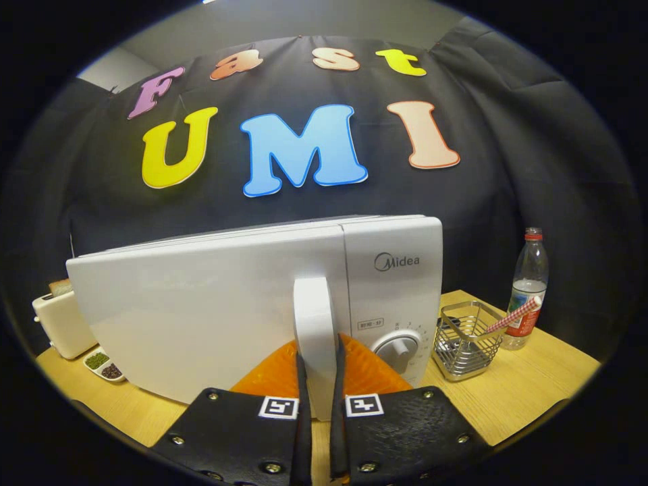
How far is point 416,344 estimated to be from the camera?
0.457 ft

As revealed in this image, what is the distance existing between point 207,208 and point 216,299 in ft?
1.722

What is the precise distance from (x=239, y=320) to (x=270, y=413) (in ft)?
0.294

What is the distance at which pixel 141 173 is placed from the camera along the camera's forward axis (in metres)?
0.525

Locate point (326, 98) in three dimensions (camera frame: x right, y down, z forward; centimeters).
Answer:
(0.9, -52.2, 55.1)

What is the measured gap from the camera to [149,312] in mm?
128

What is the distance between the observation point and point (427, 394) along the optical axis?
5.9 centimetres

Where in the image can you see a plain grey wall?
[302, 23]

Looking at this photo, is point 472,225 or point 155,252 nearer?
point 155,252

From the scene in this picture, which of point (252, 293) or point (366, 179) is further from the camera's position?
point (366, 179)

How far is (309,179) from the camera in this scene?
0.567m

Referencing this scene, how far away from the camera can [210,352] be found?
13.5cm

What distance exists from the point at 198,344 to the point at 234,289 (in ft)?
0.225

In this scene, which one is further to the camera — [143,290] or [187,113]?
[187,113]

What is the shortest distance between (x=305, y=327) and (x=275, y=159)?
1.855ft

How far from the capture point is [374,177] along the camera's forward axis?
1.826 feet

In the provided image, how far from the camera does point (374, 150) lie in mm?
552

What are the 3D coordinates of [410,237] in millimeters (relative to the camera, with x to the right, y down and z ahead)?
(55, -5, 134)
